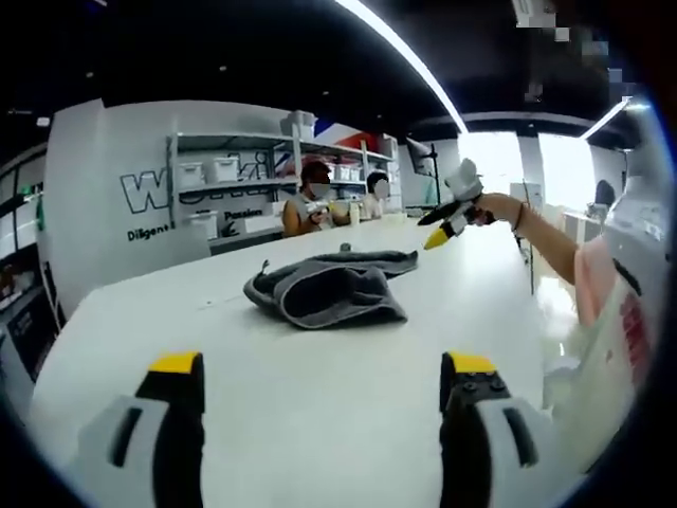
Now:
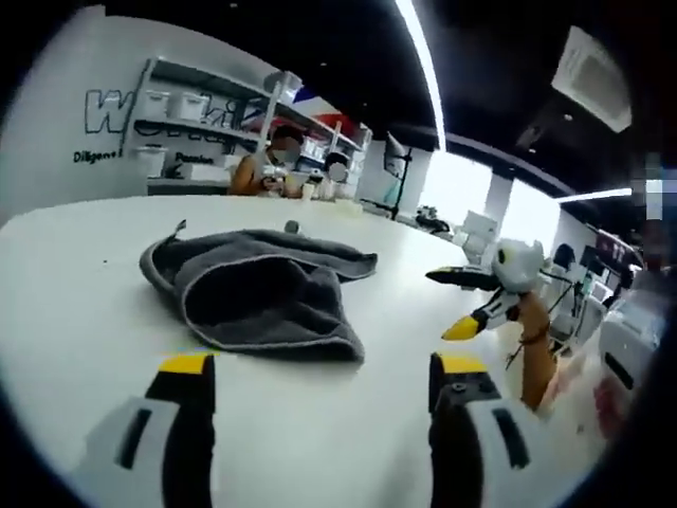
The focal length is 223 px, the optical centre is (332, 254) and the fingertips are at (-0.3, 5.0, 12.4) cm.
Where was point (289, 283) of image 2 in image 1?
[348, 281]
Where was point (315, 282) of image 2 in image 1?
[365, 277]
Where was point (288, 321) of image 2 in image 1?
[350, 304]
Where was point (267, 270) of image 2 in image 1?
[334, 275]
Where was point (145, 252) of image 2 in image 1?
[246, 284]
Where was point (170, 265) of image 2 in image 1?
[266, 289]
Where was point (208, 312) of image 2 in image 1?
[300, 309]
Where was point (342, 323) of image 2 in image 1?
[386, 297]
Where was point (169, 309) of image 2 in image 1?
[270, 316]
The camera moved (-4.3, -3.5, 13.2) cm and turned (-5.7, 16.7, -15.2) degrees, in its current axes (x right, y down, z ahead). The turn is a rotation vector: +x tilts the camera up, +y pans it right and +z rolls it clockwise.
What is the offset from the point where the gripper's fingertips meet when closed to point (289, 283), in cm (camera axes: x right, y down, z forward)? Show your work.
Match in image 1: (348, 281)
Lens distortion: small
With the camera's turn undone = (348, 281) rotated by (5.7, -16.7, 15.2) degrees = (278, 254)
Shift in y = 254 - 283 = -29 px
Pixels from centre = 254 - 254 = 0 px
Depth = (focal length * move down - pixels from centre * move ahead) / shift = (223 * (-3.5) - 0 * 13.2) / (-29) = (-780.5 - 0) / (-29) = -780.5 / (-29) = 26.9 cm
Right of the camera = (x - centre x) * depth / focal length = (289 - 332) * 26.9 / 223 = -5.2 cm
Down from the camera = (y - centre y) * depth / focal length = (283 - 254) * 26.9 / 223 = 3.5 cm
Offset = (right, down, depth) - fingertips = (-5.2, 3.5, 26.9) - (-0.3, 5.0, 12.4) = (-4.9, -1.5, 14.5) cm
Between the fingers? no
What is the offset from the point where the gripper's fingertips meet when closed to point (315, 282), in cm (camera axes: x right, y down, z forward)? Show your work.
Match in image 1: (365, 277)
Lens distortion: small
With the camera's turn undone = (365, 277) rotated by (5.7, -16.7, 15.2) degrees = (296, 254)
Shift in y = 254 - 282 = -28 px
Pixels from centre = 254 - 254 = 0 px
Depth = (focal length * move down - pixels from centre * move ahead) / shift = (223 * (-3.5) - 0 * 13.2) / (-28) = (-780.5 - 0) / (-28) = -780.5 / (-28) = 27.9 cm
Right of the camera = (x - centre x) * depth / focal length = (315 - 332) * 27.9 / 223 = -2.1 cm
Down from the camera = (y - centre y) * depth / focal length = (282 - 254) * 27.9 / 223 = 3.5 cm
Offset = (right, down, depth) - fingertips = (-2.1, 3.5, 27.9) - (-0.3, 5.0, 12.4) = (-1.8, -1.5, 15.5) cm
Between the fingers? no
